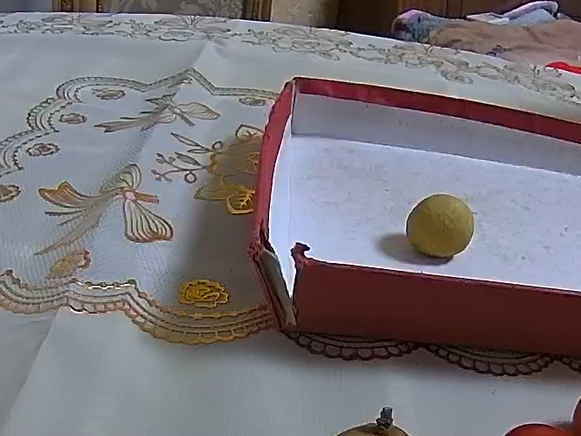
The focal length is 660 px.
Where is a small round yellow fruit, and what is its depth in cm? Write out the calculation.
Location: (439, 227)
Endpoints: (406, 226), (473, 226)
Size in the image = 473 - 406 = 67 px
True size ≈ 2.9 cm
Depth = focal length · true size / size in the image = 660 · 2.9 / 67 = 28.6 cm
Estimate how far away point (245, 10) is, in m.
1.054
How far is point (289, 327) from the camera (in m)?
0.215
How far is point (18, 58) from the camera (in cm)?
46.4
